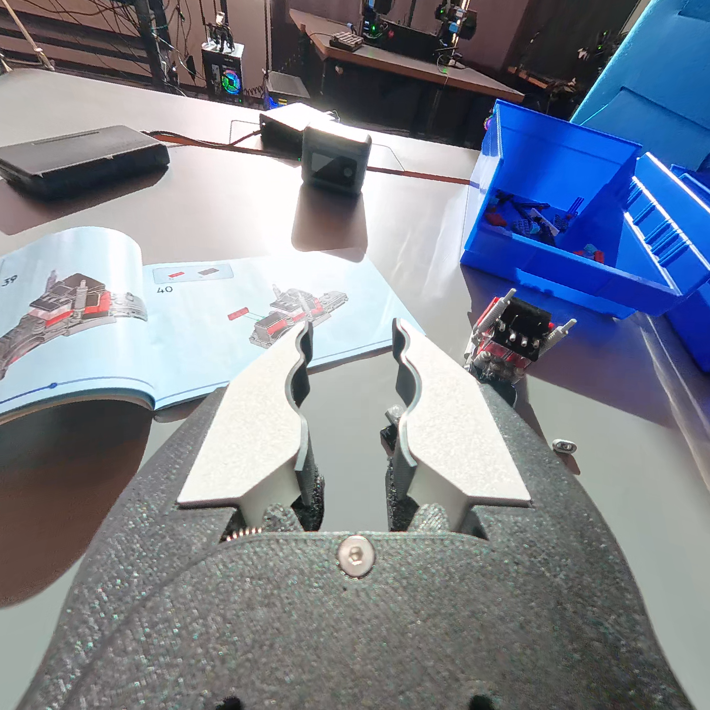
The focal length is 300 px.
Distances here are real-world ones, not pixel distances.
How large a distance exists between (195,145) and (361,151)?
8.32 inches

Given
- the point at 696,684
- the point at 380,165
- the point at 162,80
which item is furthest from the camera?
the point at 162,80

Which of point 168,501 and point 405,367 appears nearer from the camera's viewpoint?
point 168,501

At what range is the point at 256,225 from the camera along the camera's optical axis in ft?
0.971

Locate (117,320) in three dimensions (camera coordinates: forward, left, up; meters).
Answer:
(0.164, 0.131, 0.019)

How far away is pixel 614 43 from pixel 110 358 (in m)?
4.241

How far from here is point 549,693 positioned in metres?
0.037

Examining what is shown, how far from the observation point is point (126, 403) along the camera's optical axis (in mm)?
167

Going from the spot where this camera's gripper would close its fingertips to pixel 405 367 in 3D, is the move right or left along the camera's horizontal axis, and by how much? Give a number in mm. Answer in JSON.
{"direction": "right", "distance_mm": 17}

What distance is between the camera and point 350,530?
0.152 m

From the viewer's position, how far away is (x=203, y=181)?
324 mm

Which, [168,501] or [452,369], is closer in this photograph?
[168,501]

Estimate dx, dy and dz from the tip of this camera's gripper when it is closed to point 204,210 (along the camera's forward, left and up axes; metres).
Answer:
(0.140, 0.148, 0.125)

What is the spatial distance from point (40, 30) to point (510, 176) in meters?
3.144

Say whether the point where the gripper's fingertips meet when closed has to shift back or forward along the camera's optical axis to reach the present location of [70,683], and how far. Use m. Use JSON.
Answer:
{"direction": "back", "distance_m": 0.112}

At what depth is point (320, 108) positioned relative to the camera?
6.181 feet

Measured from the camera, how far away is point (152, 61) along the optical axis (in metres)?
1.947

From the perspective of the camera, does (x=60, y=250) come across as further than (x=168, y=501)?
Yes

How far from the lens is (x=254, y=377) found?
0.317 ft

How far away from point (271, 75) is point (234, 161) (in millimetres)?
2184

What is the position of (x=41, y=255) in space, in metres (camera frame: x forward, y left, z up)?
(0.182, 0.192, 0.061)

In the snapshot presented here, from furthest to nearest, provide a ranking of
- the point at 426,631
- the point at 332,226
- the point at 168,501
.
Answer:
the point at 332,226
the point at 168,501
the point at 426,631

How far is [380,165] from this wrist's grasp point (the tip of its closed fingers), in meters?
0.412

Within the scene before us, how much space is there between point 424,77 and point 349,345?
2.039 m

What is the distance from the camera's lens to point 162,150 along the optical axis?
31.3cm

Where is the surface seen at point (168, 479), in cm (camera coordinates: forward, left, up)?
(6.7, 4.2, -2.8)

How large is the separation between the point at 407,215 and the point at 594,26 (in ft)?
15.307
